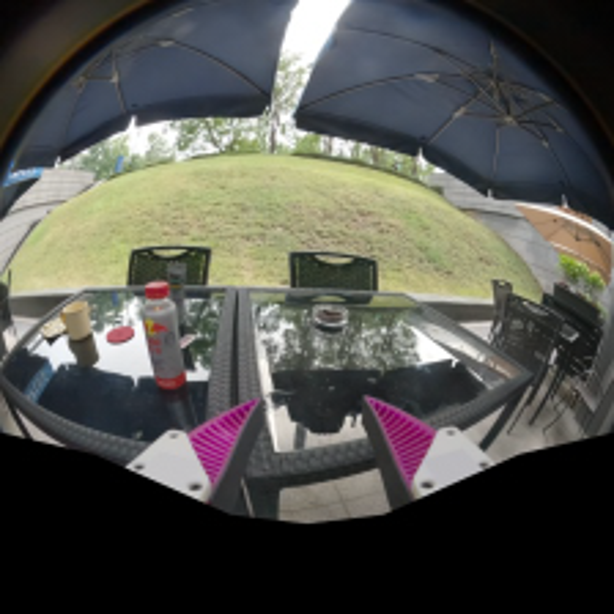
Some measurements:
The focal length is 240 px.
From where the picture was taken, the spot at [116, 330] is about 0.49 m away.
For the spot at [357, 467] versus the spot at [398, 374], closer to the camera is the spot at [357, 467].
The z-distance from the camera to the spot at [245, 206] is 3.68 m.
